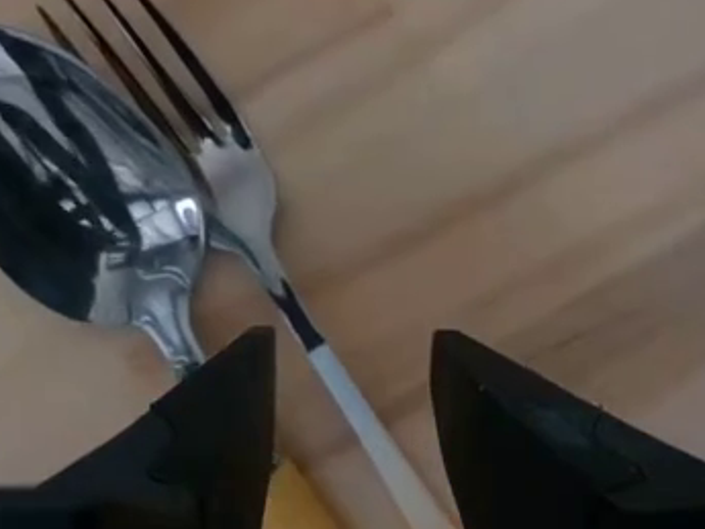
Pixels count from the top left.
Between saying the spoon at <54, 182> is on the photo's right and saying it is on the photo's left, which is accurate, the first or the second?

the second

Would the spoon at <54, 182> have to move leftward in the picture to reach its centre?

no

